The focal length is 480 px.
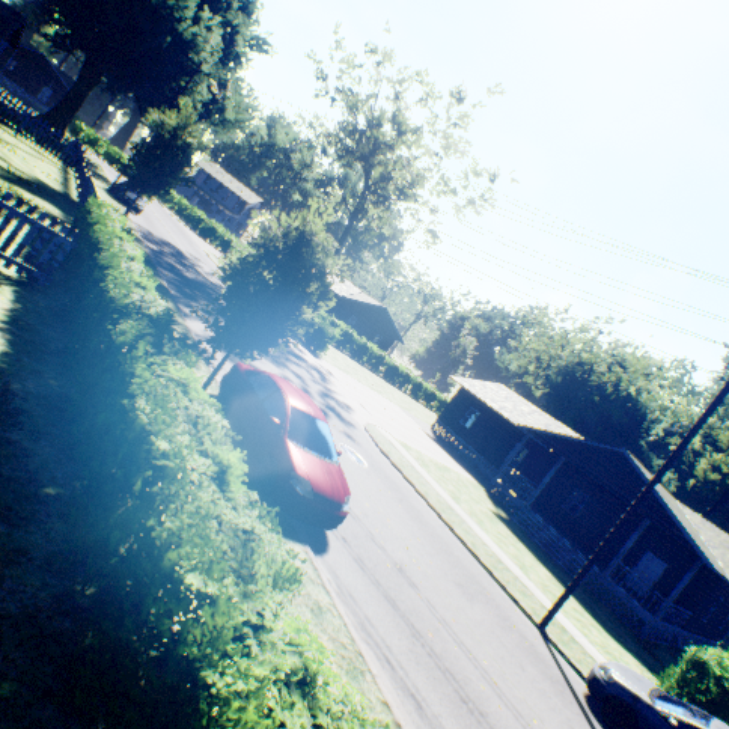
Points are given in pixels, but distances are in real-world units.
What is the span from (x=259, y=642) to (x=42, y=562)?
274 cm

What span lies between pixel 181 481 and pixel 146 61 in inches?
1922

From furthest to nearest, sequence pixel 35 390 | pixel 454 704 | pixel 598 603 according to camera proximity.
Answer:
pixel 598 603
pixel 454 704
pixel 35 390

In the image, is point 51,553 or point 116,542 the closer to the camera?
point 116,542

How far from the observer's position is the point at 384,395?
39.9 metres

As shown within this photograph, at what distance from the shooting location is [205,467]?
526cm

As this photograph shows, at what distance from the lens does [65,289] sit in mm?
12025

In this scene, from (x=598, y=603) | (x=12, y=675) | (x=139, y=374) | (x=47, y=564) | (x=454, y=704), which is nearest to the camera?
(x=12, y=675)

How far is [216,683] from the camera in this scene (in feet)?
11.0

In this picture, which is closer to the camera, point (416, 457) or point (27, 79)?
point (416, 457)

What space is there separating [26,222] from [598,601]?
88.4 ft

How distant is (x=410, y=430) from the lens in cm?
3212

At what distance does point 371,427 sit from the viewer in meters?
23.2

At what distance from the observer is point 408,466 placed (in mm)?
21149

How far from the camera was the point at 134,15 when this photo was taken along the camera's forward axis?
3798 cm

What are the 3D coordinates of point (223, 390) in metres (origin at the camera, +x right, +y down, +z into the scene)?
(-3.53, 0.61, 12.03)

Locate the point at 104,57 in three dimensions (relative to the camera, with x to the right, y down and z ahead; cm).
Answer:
(-2553, -3013, 4427)

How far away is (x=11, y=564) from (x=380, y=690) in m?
4.89

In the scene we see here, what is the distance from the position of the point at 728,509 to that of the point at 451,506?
62877mm

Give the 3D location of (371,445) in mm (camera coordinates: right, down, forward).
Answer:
(250, 3260, 20378)

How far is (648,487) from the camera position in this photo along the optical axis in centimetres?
1389

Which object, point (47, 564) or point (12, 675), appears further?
point (47, 564)

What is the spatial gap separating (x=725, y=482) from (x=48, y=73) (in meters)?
98.1
